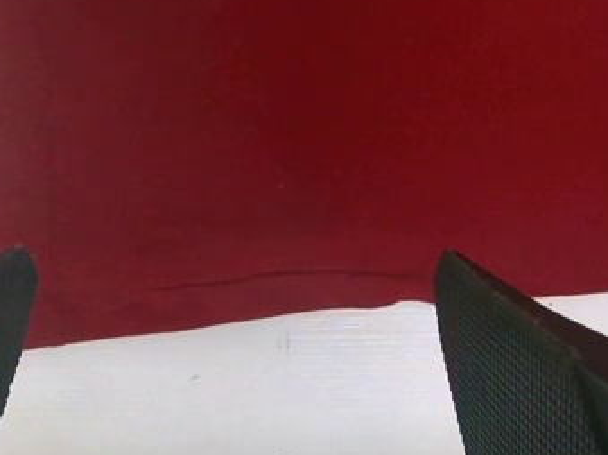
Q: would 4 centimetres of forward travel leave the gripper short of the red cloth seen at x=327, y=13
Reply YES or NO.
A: YES
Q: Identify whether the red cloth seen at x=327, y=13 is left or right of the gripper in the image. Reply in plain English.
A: It's right for the red cloth seen at x=327, y=13.
